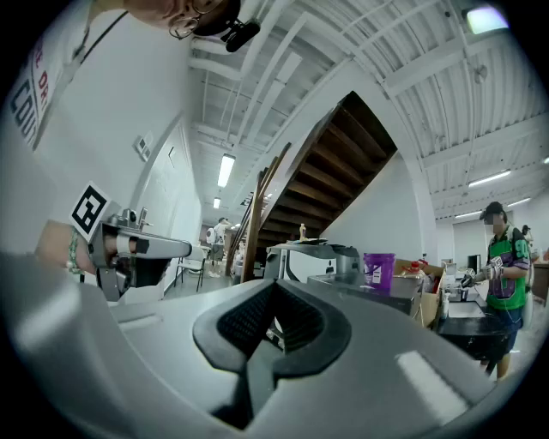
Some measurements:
Input: Looking at this photo, what's the depth of the bucket at (377, 269)?
A. 0.49 meters
B. 0.16 meters
C. 0.28 meters
Output: A.
Input: Camera distance of point (374, 147)?
A. 0.65 meters
B. 2.96 meters
C. 1.39 meters
Output: C.
Input: What is the depth value of point (250, 159)?
A. 3.66 meters
B. 0.99 meters
C. 2.36 meters
D. 1.53 meters
Output: C.
Input: i need the depth for point (358, 286)
A. 0.78 meters
B. 0.53 meters
Output: B.
Input: How much distance separates the camera from point (316, 201)?
A. 2.00 meters
B. 4.31 meters
Output: A.
